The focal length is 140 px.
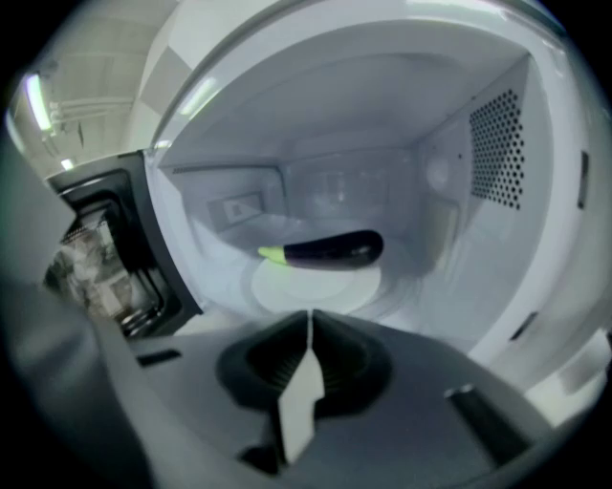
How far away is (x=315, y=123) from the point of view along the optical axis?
16.8cm

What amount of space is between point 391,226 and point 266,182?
0.275m

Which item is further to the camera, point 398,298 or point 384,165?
point 384,165

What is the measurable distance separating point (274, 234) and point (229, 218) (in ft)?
0.373

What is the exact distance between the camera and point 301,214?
1.147ft

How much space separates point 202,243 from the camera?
0.590 ft

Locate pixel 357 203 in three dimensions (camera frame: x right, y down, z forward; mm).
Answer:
(101, -78, 284)

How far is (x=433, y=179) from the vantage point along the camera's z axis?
0.120m

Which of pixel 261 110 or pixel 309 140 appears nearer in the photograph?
pixel 261 110

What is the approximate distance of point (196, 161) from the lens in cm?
13.5

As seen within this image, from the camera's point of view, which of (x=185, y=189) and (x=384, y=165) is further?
(x=384, y=165)

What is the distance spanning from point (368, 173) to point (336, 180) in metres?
0.067

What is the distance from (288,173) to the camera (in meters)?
0.313

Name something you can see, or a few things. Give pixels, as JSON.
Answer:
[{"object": "open door", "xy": [105, 248]}, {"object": "round glass plate", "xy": [316, 286]}, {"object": "microwave", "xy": [478, 143]}, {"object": "eggplant", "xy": [325, 250]}]

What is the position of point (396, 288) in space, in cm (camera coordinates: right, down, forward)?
(9.9, 5.4, 14.3)

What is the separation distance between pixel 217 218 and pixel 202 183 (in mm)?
63

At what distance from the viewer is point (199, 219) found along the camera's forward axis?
176 millimetres

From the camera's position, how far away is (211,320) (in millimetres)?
176
